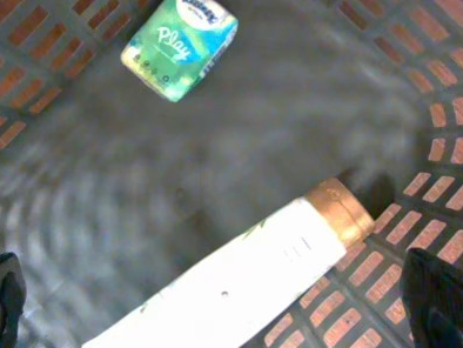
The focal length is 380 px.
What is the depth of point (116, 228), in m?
0.288
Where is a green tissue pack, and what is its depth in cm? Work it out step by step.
Location: (180, 39)
Edge pixels: (145, 84), (214, 1)
Size in the image = √((214 - 145)² + (84 - 1)²) = 108 px
Actual size ≈ 7.6 cm
Depth = focal length × actual size / size in the image = 380 × 7.6 / 108 = 26.7 cm
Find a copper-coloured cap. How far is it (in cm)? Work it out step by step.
Location: (341, 213)
Edge pixels: (320, 183), (363, 239)
Size in the image = √((363 - 320)² + (239 - 183)²) = 71 px
Actual size ≈ 4.5 cm
Depth = focal length × actual size / size in the image = 380 × 4.5 / 71 = 24.1 cm
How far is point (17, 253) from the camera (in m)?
0.288
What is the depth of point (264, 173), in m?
0.290
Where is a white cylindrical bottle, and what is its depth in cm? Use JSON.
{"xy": [237, 276], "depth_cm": 25.4}
